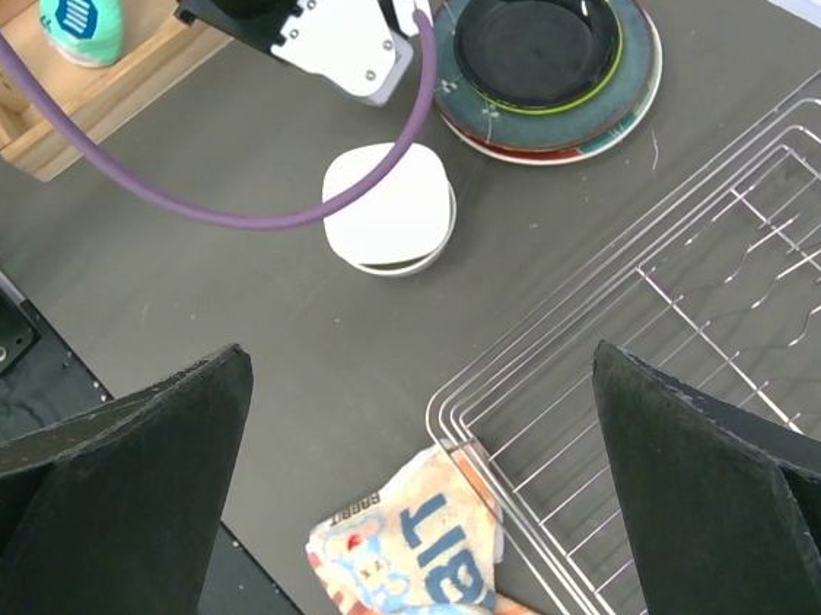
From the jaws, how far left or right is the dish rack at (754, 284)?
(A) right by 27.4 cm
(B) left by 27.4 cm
(A) right by 27.4 cm
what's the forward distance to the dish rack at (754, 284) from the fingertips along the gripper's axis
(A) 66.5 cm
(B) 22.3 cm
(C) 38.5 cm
(B) 22.3 cm
